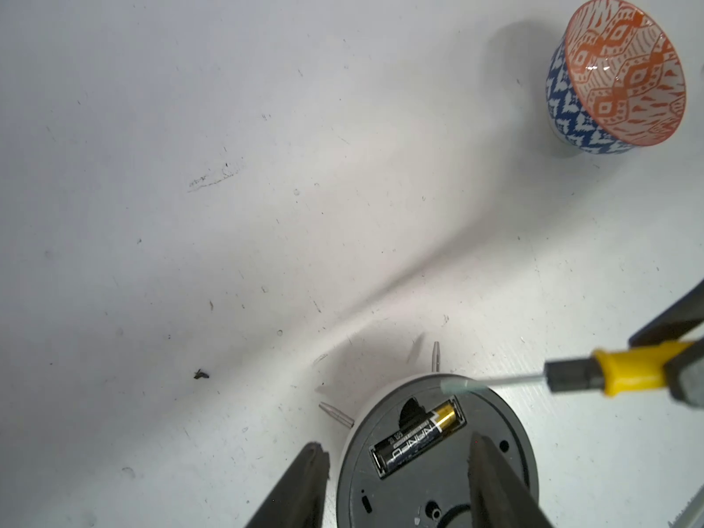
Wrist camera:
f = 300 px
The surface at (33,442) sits seven inches from the camera.
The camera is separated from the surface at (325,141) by nine inches.
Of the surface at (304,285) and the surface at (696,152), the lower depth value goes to the surface at (304,285).
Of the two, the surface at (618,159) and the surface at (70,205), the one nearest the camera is the surface at (70,205).
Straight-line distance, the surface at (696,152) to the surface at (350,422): sixteen inches.
